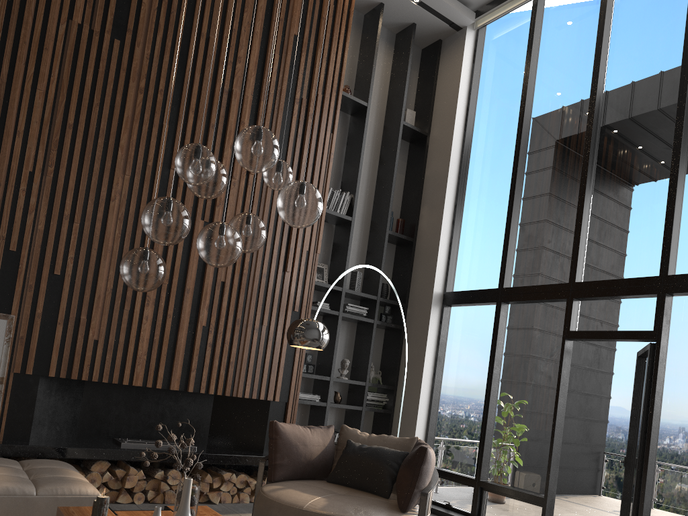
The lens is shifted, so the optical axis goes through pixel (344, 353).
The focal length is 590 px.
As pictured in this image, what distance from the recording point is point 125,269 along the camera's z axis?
3.07 m

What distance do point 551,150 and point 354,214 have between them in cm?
220

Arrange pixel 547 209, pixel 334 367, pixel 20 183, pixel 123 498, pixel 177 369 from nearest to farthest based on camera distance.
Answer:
pixel 20 183 → pixel 123 498 → pixel 177 369 → pixel 547 209 → pixel 334 367

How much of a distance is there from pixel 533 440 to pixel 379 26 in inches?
197

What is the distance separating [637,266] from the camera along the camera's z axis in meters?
5.20

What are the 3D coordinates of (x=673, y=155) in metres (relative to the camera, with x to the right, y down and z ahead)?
(2.79, -1.68, 4.97)

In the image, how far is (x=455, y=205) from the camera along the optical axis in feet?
23.1

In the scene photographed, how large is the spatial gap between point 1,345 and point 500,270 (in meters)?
4.76

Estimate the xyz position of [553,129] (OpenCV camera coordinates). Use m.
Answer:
(2.19, -2.35, 6.16)

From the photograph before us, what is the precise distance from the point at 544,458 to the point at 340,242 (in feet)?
10.6

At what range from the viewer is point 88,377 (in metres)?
5.01

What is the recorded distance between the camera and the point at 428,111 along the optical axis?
738 cm

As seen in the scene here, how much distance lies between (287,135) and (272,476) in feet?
11.4

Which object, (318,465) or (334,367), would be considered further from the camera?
(334,367)

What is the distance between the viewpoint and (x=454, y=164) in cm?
704

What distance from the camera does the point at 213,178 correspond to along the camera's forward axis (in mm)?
3279

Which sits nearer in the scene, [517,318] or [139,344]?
[139,344]

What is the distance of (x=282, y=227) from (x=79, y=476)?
313 cm

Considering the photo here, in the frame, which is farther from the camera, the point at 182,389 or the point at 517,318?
the point at 517,318

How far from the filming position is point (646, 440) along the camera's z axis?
4.92 m

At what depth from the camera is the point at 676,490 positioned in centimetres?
467

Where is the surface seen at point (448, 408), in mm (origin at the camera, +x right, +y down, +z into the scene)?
(1210, 630, 6810)

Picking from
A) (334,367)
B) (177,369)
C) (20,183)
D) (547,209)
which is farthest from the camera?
(334,367)
